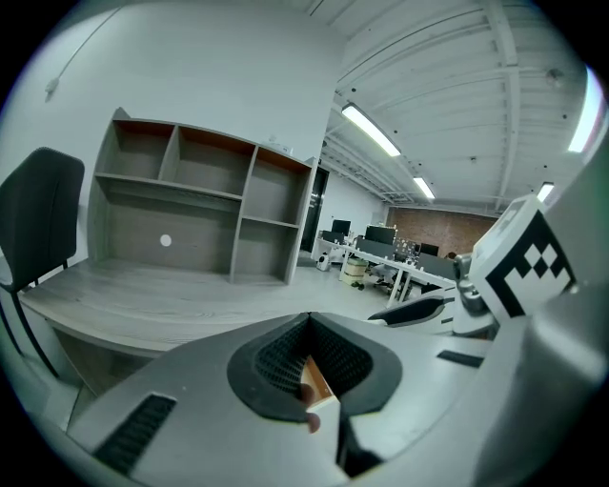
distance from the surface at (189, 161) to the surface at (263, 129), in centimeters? 36.2 cm
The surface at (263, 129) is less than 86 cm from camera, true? yes
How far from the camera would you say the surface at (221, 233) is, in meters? 0.587 m
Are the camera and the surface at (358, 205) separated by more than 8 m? no
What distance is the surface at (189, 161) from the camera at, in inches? 17.8 in
